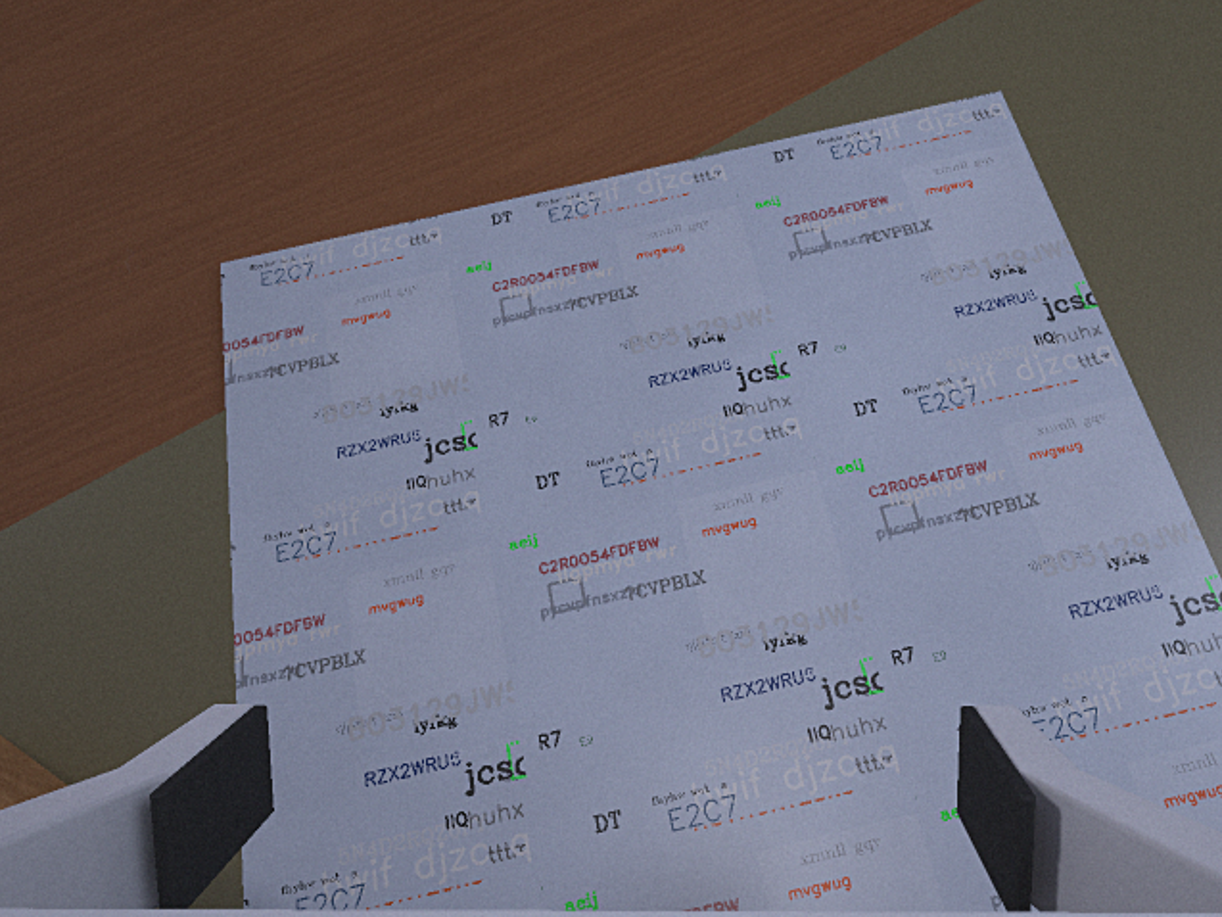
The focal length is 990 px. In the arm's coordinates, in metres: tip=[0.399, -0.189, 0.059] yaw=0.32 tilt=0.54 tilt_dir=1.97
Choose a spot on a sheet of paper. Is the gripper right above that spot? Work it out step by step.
Sheet of paper: pixel (714, 541)
Spot straight below the gripper: (648, 785)
Error right in the image ~ 0.014 m
Error up in the image ~ 0.051 m
Image right, in the arm's axes = (cos(yaw), sin(yaw)) = (cos(0.32), sin(0.32)) = (0.949, 0.315)
Image up, in the arm's axes = (-sin(yaw), cos(yaw)) = (-0.315, 0.949)
Move = error right * image right + error up * image up = 0.014 * (0.949, 0.315) + 0.051 * (-0.315, 0.949) = (-0.003, 0.053) m
Goal = tip + move = (0.399, -0.189) + (-0.003, 0.053) = (0.396, -0.136) m
Length of the move = sqrt((-0.003)**2 + 0.053**2) = 0.053 m
Lined up (within 0.02 m)? 0.053 >= 0.02, so no
